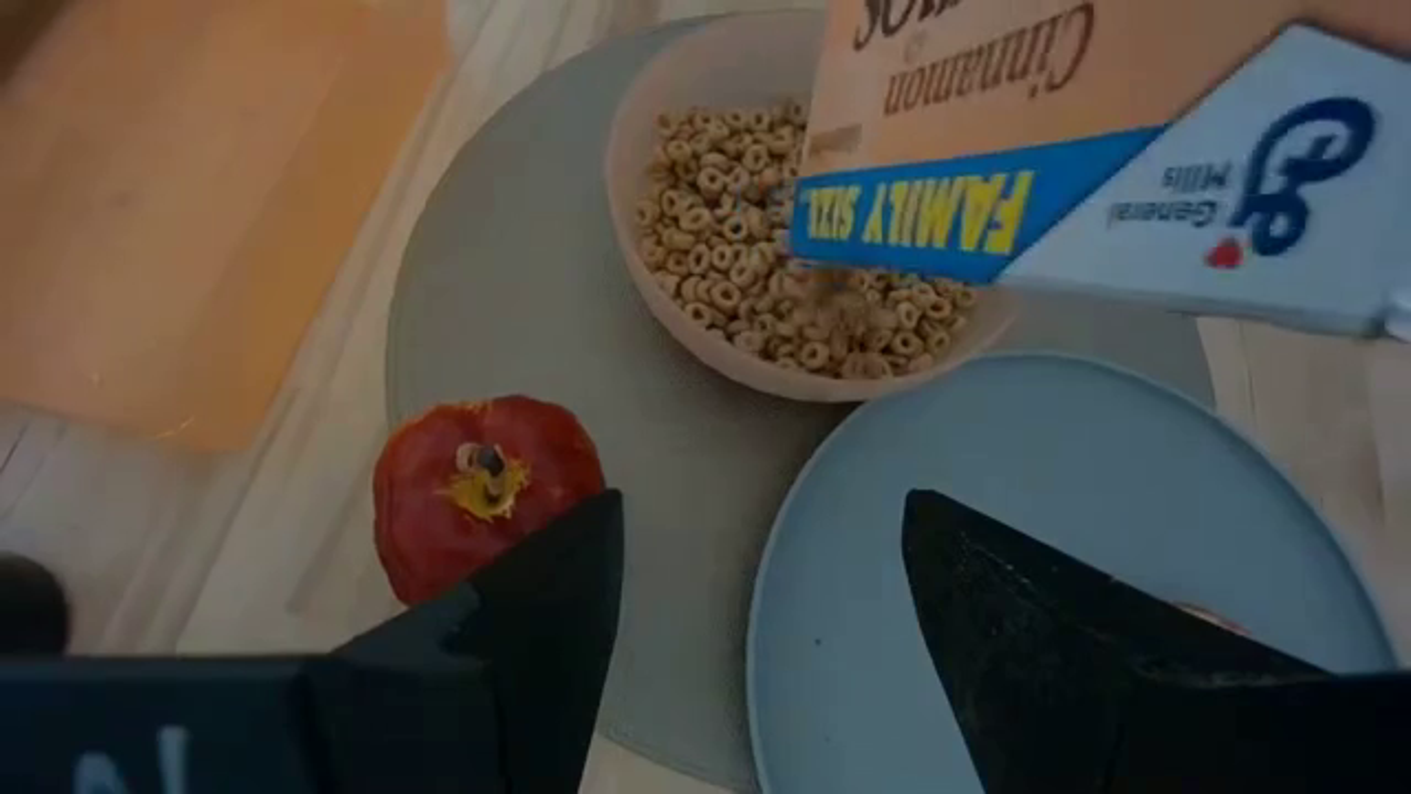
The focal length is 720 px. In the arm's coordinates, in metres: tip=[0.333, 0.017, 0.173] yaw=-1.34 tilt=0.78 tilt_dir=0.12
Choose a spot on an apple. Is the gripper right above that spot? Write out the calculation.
Apple: pixel (488, 486)
Going straight down, the gripper lands at: (686, 648)
Offset right in the image ~ -0.063 m
Offset up in the image ~ 0.034 m
Image right, in the arm's axes = (cos(yaw), sin(yaw)) = (cos(-1.34), sin(-1.34)) = (0.229, -0.973)
Image up, in the arm's axes = (-sin(yaw), cos(yaw)) = (0.973, 0.229)
Move = offset right * image right + offset up * image up = -0.063 * (0.229, -0.973) + 0.034 * (0.973, 0.229) = (0.019, 0.069) m
Goal = tip + move = (0.333, 0.017) + (0.019, 0.069) = (0.352, 0.086) m
Distance to move = sqrt(0.019**2 + 0.069**2) = 0.072 m
Lined up (within 0.02 m)? 0.072 >= 0.02, so no
